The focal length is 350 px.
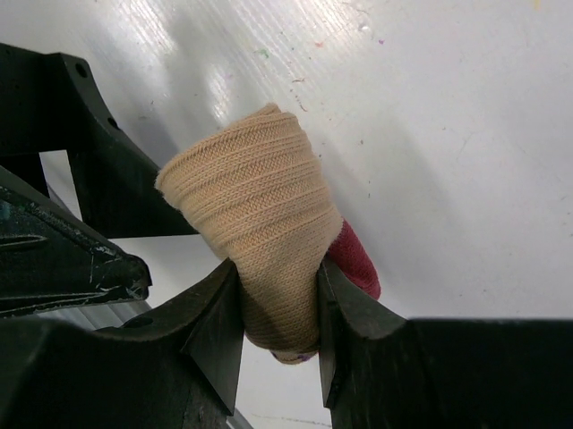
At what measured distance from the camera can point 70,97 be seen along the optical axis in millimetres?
182

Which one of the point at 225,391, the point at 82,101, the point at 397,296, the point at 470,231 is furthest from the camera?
the point at 397,296

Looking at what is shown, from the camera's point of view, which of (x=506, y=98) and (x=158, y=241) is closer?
(x=506, y=98)

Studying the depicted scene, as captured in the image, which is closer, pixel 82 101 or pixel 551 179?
pixel 82 101

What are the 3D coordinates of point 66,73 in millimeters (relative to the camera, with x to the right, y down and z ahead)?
(-117, -72, 179)

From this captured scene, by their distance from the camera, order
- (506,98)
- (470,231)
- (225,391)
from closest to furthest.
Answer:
(225,391), (506,98), (470,231)

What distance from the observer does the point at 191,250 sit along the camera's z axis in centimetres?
29.7

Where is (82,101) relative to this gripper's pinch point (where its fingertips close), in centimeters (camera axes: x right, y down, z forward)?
(-10.4, -7.6, 3.1)

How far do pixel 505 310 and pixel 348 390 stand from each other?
0.839 ft

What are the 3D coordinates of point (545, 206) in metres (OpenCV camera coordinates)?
(0.178, -0.004, 0.246)

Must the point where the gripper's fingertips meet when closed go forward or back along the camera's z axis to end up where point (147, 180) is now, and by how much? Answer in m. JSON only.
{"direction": "forward", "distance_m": 0.036}

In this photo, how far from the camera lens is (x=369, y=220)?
26.8 centimetres

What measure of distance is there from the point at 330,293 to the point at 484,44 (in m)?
0.22

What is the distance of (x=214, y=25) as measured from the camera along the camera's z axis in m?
0.25

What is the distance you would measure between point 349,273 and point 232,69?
7.29 inches

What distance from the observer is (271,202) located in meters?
0.11

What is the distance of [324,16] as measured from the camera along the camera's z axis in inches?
9.30

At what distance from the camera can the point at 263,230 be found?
0.361 ft

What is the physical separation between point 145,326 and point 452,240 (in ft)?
0.80

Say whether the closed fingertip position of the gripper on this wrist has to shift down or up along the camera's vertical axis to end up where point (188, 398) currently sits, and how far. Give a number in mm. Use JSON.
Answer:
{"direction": "down", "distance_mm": 20}

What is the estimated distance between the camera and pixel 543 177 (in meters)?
0.24

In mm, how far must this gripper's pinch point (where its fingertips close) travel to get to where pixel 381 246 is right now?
143

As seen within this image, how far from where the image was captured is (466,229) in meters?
0.26

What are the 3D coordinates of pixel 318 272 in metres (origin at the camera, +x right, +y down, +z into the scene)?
(0.008, 0.020, 0.120)

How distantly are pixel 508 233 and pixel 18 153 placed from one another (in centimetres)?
30.4

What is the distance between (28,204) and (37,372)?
9.8 cm
